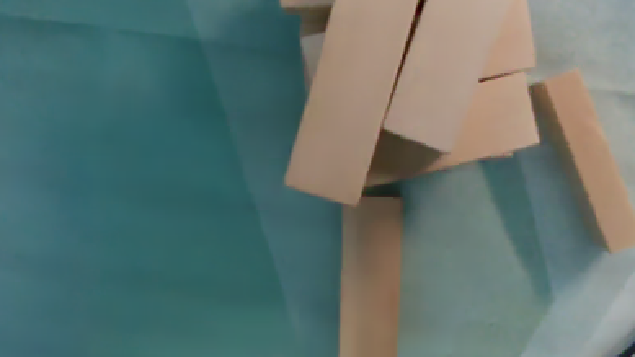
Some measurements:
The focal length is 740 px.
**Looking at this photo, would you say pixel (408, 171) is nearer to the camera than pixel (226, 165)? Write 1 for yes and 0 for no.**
1

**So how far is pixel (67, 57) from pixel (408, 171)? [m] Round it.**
0.17 m

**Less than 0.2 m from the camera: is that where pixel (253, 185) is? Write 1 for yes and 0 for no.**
0

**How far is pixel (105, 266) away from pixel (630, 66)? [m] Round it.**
0.26 m

